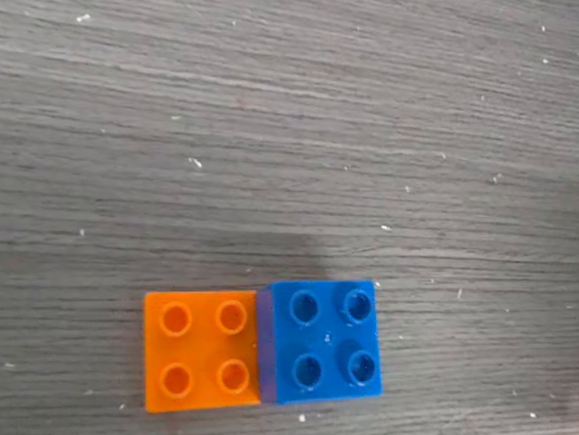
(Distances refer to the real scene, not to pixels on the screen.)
Distance, the point at column 96, row 68 to the point at column 71, row 196?
around 1.6 inches

depth of the point at column 9, row 296
around 6.7 inches

How far off is the point at column 122, row 368 from whoever took this picture?
around 6.9 inches

Estimate depth: the point at column 71, row 196.
around 7.2 inches

Depth comparison between the point at column 444, row 313 and the point at column 203, row 349: which is farther?
the point at column 444, row 313

Can you measure the point at column 9, row 296 to the point at column 444, row 313?
around 5.6 inches

